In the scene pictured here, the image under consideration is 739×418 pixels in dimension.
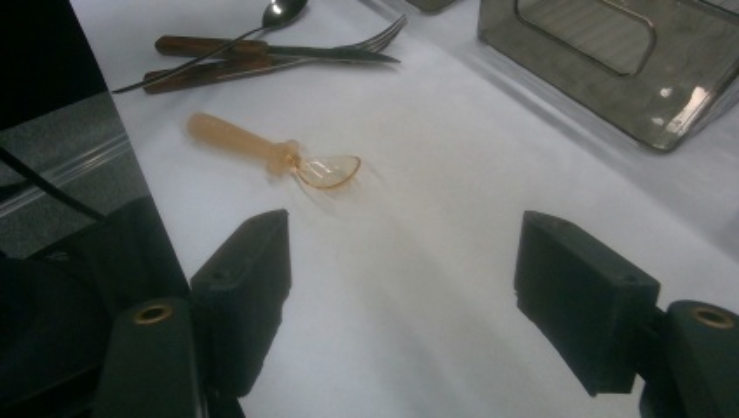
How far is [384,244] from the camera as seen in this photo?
0.197 metres

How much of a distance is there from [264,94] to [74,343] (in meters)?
0.196

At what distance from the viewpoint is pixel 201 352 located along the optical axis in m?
0.062

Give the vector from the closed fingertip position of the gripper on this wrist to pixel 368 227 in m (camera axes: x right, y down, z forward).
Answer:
(-0.009, 0.003, 0.091)

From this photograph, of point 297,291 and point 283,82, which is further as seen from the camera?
point 283,82

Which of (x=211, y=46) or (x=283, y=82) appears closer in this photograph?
(x=283, y=82)

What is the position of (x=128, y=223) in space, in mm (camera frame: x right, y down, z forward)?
(-193, 12, 301)

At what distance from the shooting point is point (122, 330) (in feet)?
0.201

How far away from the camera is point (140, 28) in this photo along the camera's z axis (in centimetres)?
33.8

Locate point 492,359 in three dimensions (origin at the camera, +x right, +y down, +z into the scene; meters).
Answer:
(0.053, 0.064, 0.161)

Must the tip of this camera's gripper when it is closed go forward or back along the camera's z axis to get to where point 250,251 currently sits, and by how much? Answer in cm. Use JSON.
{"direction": "back", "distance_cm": 3.4}

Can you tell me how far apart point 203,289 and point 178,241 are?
0.166 meters

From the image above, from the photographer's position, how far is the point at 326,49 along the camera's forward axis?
0.921ft

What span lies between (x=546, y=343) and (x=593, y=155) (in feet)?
0.367

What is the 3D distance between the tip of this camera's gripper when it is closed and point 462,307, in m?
0.081

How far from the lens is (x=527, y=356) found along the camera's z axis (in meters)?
0.160

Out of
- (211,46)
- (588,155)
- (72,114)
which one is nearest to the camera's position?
(588,155)

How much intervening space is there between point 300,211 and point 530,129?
14.4cm

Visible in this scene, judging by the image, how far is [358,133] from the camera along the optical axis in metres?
0.241

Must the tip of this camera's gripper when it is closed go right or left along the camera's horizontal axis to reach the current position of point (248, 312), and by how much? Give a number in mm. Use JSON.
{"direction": "left", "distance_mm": 31}

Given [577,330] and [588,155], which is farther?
[588,155]

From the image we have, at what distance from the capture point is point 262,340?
79 millimetres

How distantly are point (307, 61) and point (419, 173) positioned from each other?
13.5 centimetres

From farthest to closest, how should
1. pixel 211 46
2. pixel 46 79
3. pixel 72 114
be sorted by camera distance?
pixel 72 114
pixel 46 79
pixel 211 46

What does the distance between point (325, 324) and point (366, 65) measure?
0.188m

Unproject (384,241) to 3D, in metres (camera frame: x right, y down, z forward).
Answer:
(0.008, 0.017, 0.197)

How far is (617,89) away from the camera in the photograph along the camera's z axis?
0.665 feet
